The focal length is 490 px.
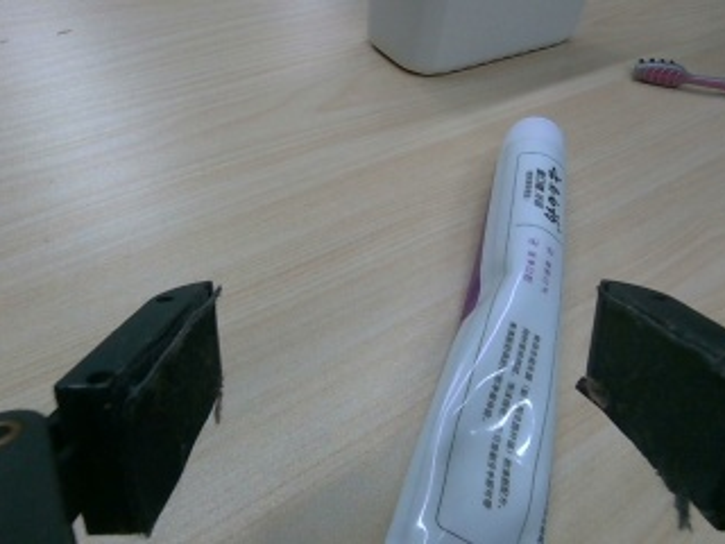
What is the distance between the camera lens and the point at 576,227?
0.21 metres

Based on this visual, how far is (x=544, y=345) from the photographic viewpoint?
148 mm

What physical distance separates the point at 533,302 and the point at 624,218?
0.10 m

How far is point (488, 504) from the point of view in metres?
0.12

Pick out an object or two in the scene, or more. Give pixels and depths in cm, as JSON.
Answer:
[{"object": "toothpaste tube", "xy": [504, 341], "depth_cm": 14.5}]

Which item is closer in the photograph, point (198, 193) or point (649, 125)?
point (198, 193)

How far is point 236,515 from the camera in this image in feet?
0.43

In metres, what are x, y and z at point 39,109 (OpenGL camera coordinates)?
(-0.161, 0.081, -0.245)

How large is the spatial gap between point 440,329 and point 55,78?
9.73 inches

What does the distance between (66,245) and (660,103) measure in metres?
0.33

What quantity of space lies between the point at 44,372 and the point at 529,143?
0.20 m

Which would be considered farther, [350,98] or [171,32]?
[171,32]

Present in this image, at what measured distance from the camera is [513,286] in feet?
0.52

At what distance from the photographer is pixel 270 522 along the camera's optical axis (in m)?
0.13

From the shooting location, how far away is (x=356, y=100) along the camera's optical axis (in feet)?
0.89

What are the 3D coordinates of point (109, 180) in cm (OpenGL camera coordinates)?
(-10.9, 4.0, -21.3)

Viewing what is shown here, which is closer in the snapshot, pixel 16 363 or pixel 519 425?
pixel 519 425

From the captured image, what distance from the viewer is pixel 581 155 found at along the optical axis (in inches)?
9.98
